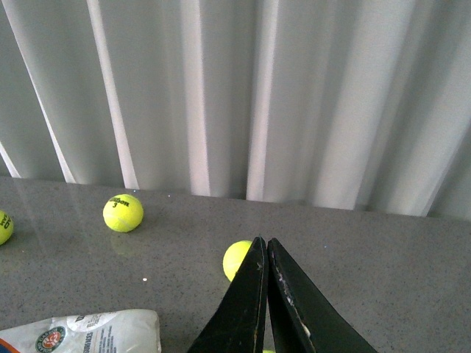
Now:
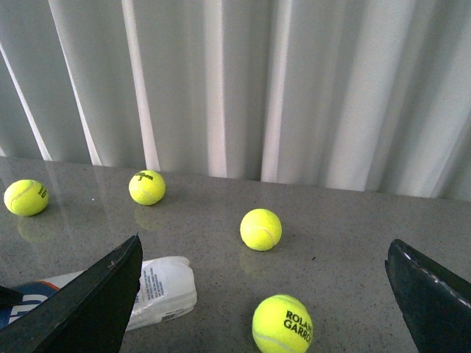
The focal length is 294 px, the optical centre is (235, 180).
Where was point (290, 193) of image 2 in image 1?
[277, 213]
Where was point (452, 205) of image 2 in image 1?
[443, 224]
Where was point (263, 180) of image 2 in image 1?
[248, 198]
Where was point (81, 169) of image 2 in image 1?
[52, 188]
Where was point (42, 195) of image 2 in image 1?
[5, 226]
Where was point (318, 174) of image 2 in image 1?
[306, 191]
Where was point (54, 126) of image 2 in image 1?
[20, 141]
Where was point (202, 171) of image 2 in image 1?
[184, 189]
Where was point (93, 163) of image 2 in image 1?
[67, 180]
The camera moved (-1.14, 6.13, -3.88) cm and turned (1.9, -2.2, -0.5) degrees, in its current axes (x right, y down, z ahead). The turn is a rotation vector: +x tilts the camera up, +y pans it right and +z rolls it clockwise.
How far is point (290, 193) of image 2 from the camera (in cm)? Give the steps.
Match in image 1: (277, 213)
Lens distortion: small
With the camera's turn undone = (277, 213) rotated by (-1.9, 2.2, 0.5) degrees = (288, 224)
Parallax in y = 224 - 193 = 31 px
Pixels from centre = 224 - 180 = 44 px
Depth = (focal length * move down - pixels from centre * move ahead) / parallax = (294 * 6.13 - 44 * (-3.88)) / 31 = (1802.22 - (-170.72)) / 31 = 1972.94 / 31 = 63.6 cm
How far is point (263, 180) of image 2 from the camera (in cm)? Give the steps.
Match in image 1: (248, 198)
Lens distortion: small
With the camera's turn undone = (248, 198) rotated by (-1.9, 2.2, 0.5) degrees = (259, 208)
Parallax in y = 208 - 180 = 28 px
Pixels from centre = 208 - 180 = 28 px
Depth = (focal length * move down - pixels from centre * move ahead) / parallax = (294 * 6.13 - 28 * (-3.88)) / 28 = (1802.22 - (-108.64)) / 28 = 1910.86 / 28 = 68.2 cm
